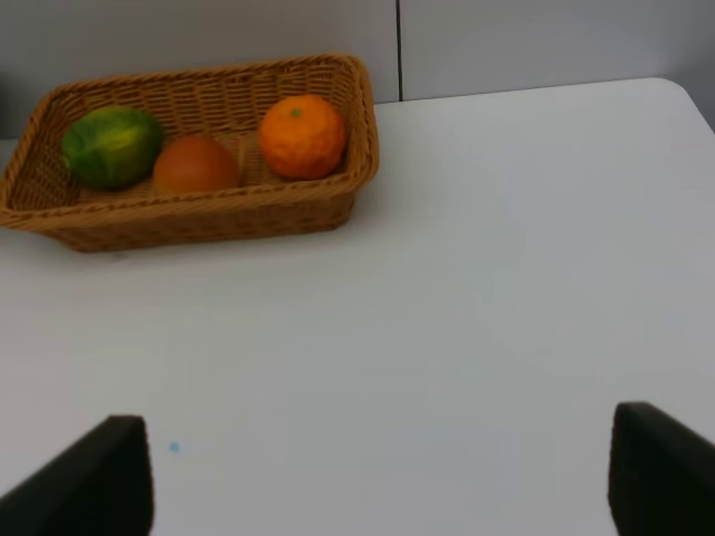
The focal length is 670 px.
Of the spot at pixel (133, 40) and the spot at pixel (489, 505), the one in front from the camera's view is the spot at pixel (489, 505).
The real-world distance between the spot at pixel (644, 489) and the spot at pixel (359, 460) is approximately 321mm.
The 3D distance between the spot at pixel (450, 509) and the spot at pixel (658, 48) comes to 525mm.
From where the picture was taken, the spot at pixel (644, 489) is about 113mm away.
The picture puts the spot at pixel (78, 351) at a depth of 503mm.
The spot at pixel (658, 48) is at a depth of 681mm.
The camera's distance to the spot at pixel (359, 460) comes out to 420mm.
